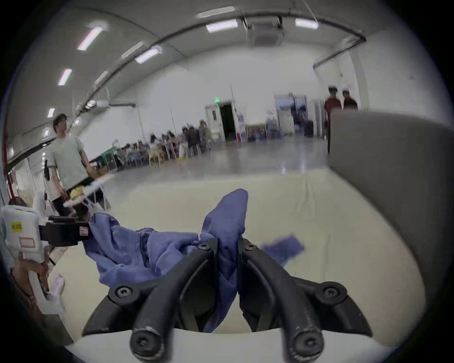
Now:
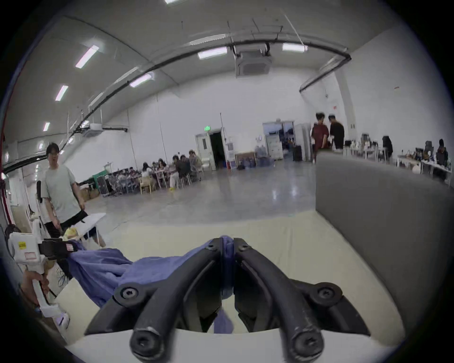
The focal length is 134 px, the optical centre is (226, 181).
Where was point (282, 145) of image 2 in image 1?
[294, 120]
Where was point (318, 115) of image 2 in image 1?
[331, 88]
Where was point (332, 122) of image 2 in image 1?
[346, 97]
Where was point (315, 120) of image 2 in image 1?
[327, 94]
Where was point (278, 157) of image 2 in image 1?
[289, 132]
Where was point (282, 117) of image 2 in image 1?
[294, 91]
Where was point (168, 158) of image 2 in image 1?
[177, 129]
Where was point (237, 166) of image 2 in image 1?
[247, 138]
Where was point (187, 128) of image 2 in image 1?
[196, 100]
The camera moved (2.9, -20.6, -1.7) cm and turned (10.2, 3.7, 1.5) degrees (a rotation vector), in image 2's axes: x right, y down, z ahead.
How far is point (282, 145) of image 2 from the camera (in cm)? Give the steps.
In image 1: (294, 120)
Lens distortion: too large to triangulate
Estimated depth ≈ 678.4 cm
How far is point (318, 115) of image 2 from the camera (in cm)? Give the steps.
In image 1: (331, 88)
Lens distortion: too large to triangulate
Estimated depth ≈ 243.7 cm
